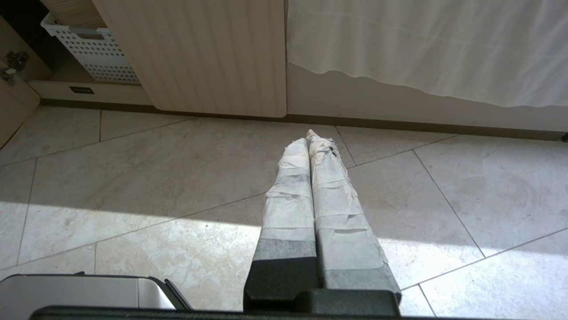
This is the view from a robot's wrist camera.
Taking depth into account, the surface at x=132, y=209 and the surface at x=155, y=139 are 9in apart.
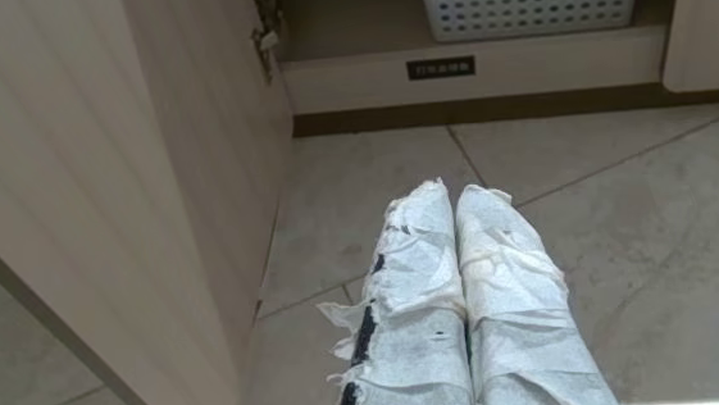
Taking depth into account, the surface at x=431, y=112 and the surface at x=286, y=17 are 8in apart.
